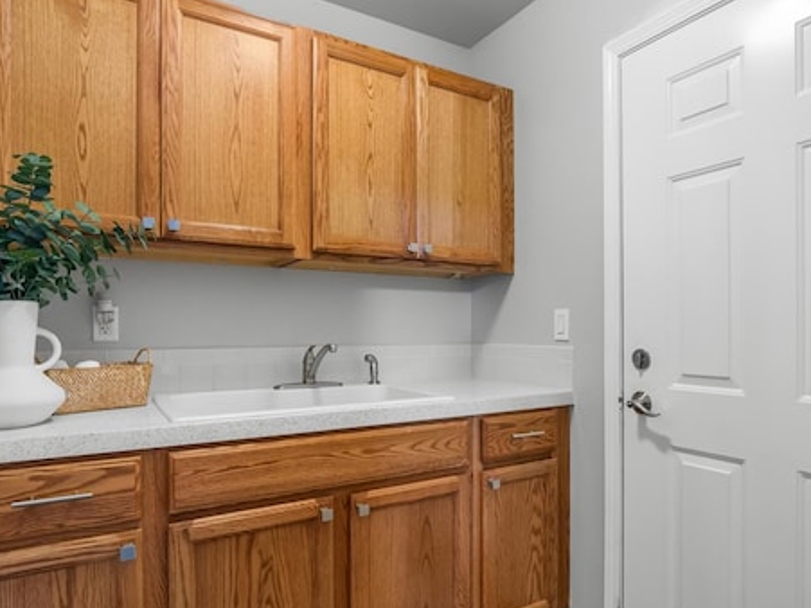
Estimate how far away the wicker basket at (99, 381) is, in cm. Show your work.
Endpoints: (46, 373), (150, 351)
Real size ~ 29.4 cm
Apparent size = sqrt((150 - 46)**2 + (373 - 351)**2) = 106 px
Focal length ~ 570 px
Distance = focal length * real size / apparent size = 570 * 29.4 / 106 = 158.1 cm
